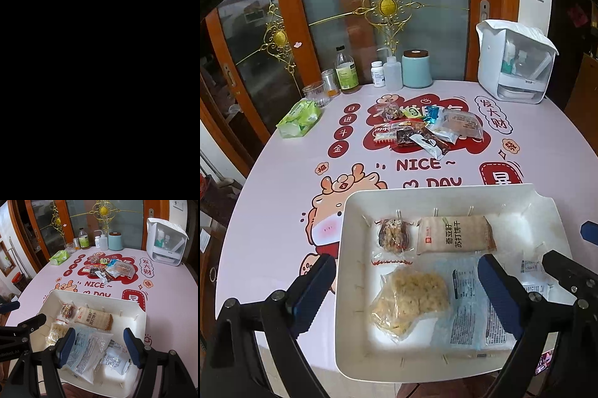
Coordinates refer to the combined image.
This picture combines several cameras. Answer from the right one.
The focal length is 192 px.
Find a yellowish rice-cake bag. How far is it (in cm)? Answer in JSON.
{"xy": [412, 298], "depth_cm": 20.8}
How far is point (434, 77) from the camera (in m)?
0.666
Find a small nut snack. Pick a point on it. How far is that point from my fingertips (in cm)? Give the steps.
Where the fingertips would meet: at (404, 254), depth ≈ 13.1 cm
Small nut snack: at (393, 234), depth ≈ 28.2 cm
Forward = object depth − fingertip depth = 28.2 − 13.1 = 15.1 cm
Right of the fingertips ≈ -1.5 cm
Down from the fingertips ≈ 1.1 cm
Distance = √(forward² + right² + down²) = √(15.1² + (-1.5)² + 1.1²) = 15.2 cm
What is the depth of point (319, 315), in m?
0.247
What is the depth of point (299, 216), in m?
0.346
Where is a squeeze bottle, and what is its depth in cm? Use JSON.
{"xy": [392, 72], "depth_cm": 54.2}
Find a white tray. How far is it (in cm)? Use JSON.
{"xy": [437, 190], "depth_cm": 25.9}
